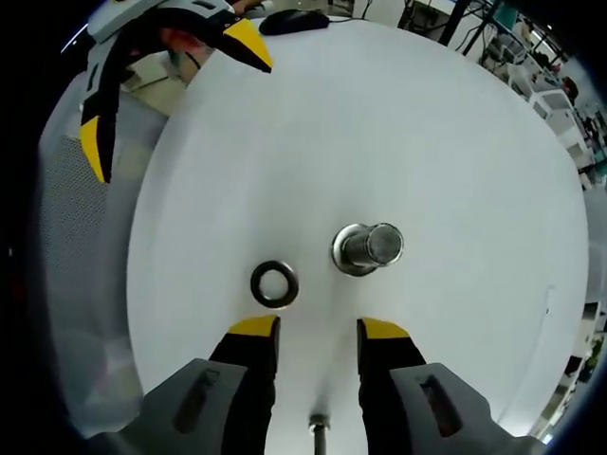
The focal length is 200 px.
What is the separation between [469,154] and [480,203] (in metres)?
0.055

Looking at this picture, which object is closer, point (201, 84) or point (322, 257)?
point (322, 257)

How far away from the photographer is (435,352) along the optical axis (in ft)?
0.421

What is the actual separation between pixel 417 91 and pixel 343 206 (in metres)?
0.175

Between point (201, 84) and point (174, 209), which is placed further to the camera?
point (201, 84)

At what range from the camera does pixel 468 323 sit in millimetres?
130

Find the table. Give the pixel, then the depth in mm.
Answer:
(427, 114), 161 mm

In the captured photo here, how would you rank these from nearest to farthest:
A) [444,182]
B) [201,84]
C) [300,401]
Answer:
[300,401] < [444,182] < [201,84]

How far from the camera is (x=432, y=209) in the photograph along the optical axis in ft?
0.480

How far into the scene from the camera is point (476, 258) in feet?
0.456

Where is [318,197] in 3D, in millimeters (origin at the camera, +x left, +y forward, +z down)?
(-6, 149, -26)

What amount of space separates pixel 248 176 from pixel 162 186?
95 mm

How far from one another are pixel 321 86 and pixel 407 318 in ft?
0.745

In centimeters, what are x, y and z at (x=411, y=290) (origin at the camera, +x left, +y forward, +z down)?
(-7.8, 13.8, 4.5)

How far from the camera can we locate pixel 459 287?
136 millimetres

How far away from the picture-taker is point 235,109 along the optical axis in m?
0.165

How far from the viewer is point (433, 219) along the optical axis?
0.145 metres

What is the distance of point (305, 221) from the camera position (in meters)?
0.147
